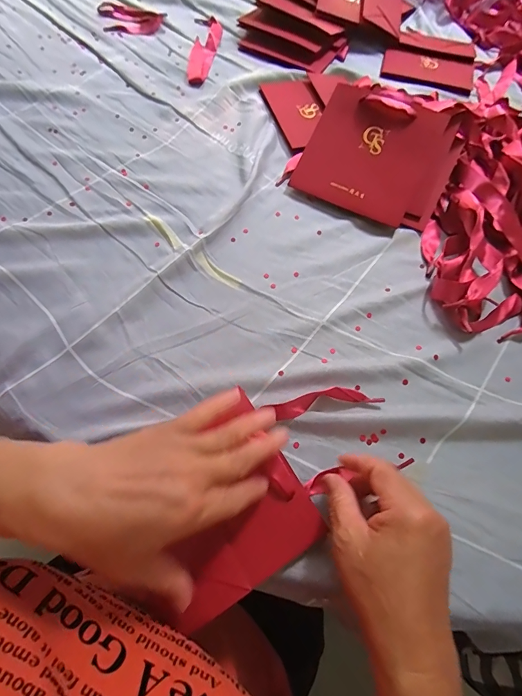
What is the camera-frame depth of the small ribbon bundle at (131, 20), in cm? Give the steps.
Opposite edges: (97, 12), (163, 20)
Actual size across the view ≈ 10.5 cm
Size in pixels = √((163 − 97)² + (20 − 12)²) = 66 px
Focal length ≈ 380 px
Distance from the camera = focal length × actual size / size in pixels = 380 × 10.5 / 66 = 60.5 cm
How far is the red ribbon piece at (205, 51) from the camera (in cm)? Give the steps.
Opposite edges: (215, 18), (190, 85)
Actual size across the view ≈ 10.8 cm
Size in pixels = √((215 − 190)² + (85 − 18)²) = 72 px
Distance from the camera = focal length × actual size / size in pixels = 380 × 10.8 / 72 = 57.0 cm
